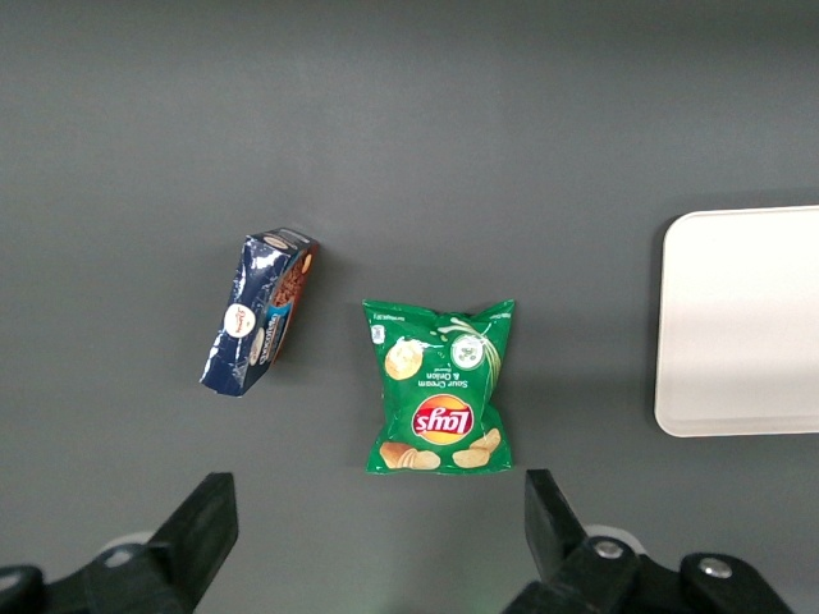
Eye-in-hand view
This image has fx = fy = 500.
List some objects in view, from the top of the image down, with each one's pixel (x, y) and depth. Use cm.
- dark blue snack box: [273, 269], 44.8 cm
- white plastic tray: [739, 348], 56.3 cm
- green chip bag: [439, 372], 51.5 cm

